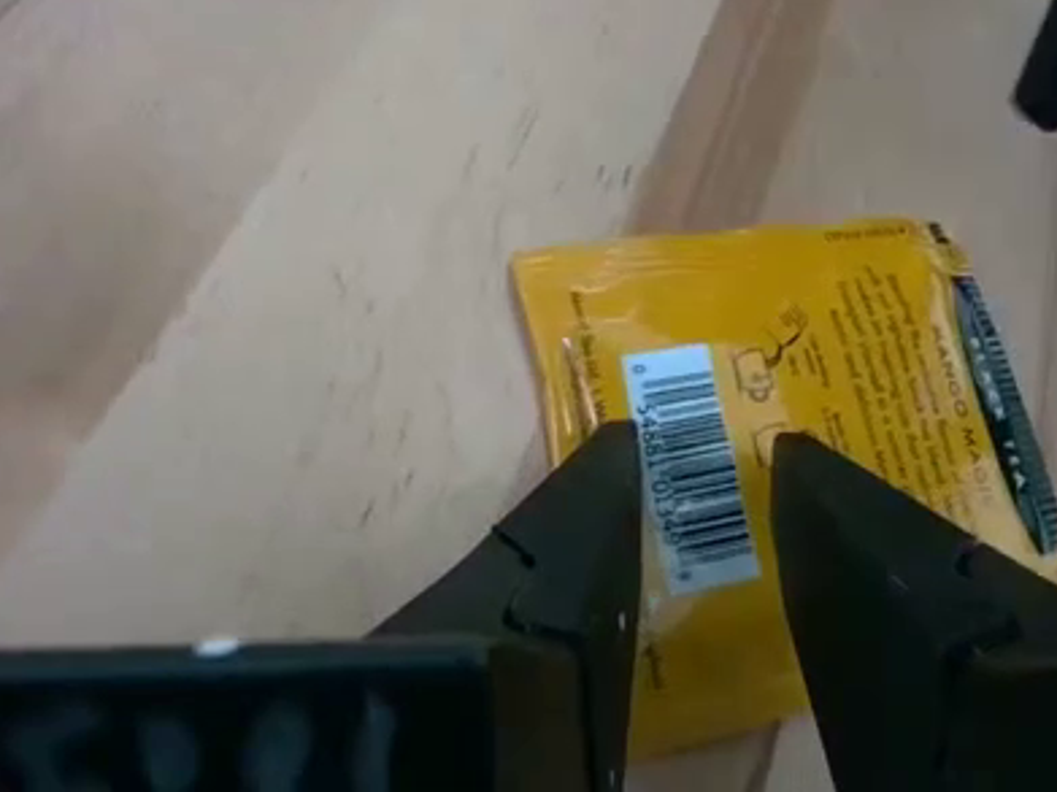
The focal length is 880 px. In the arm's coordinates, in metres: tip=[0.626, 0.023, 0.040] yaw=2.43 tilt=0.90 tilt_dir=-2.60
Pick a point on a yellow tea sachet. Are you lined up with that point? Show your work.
Yellow tea sachet: at (847, 360)
Where the gripper would land, going straight down: (703, 474)
Gap right in the picture ~ 0.021 m
Gap up in the picture ~ 0.018 m
Picture right, in the arm's axes = (cos(yaw), sin(yaw)) = (cos(2.43), sin(2.43)) = (-0.757, 0.653)
Picture up, in the arm's axes = (-sin(yaw), cos(yaw)) = (-0.653, -0.757)
Move = gap right * picture right + gap up * picture up = 0.021 * (-0.757, 0.653) + 0.018 * (-0.653, -0.757) = (-0.028, 0.000) m
New position = tip + move = (0.626, 0.023) + (-0.028, 0.000) = (0.598, 0.023) m
Distance to move = sqrt((-0.028)**2 + 0.000**2) = 0.028 m
Lined up (within 0.02 m)? 0.028 >= 0.02, so no
